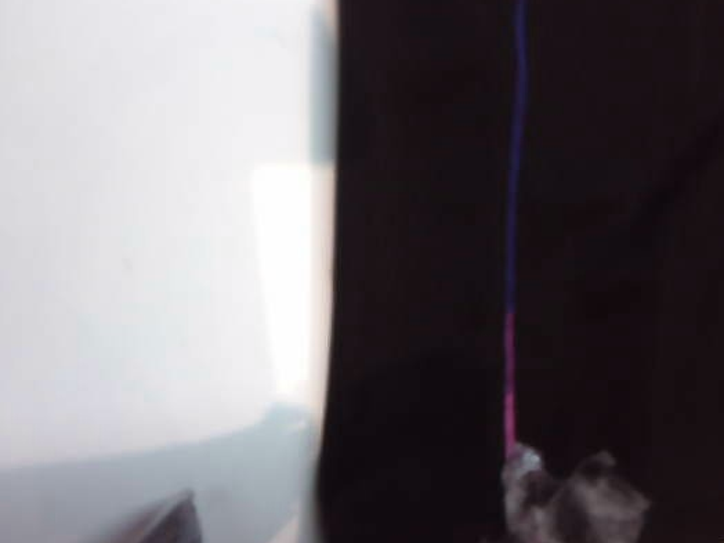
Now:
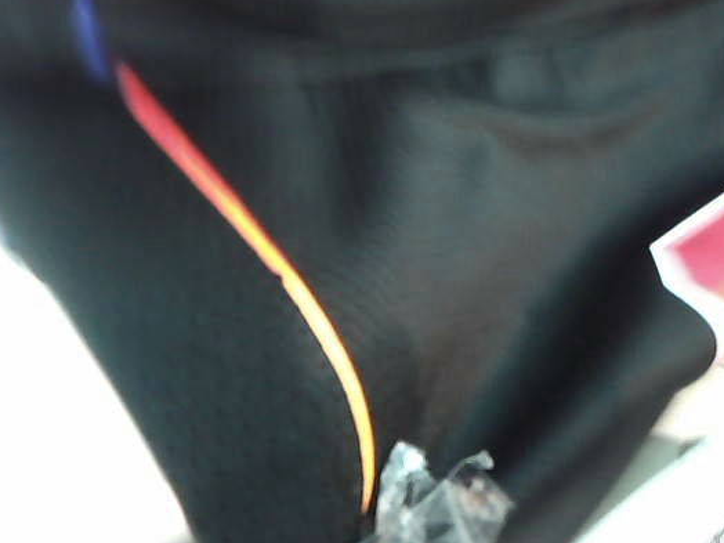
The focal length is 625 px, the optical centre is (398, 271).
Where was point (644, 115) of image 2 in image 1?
out of view
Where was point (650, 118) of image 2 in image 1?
out of view
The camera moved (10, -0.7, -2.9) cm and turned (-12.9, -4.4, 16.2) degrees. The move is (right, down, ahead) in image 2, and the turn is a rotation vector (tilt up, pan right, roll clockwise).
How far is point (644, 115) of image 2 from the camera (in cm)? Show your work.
Match in image 1: out of view, so can't triangulate
Estimated depth ~ 23.8 cm
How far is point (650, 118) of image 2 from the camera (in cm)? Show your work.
Match in image 1: out of view, so can't triangulate
Estimated depth ~ 23.9 cm
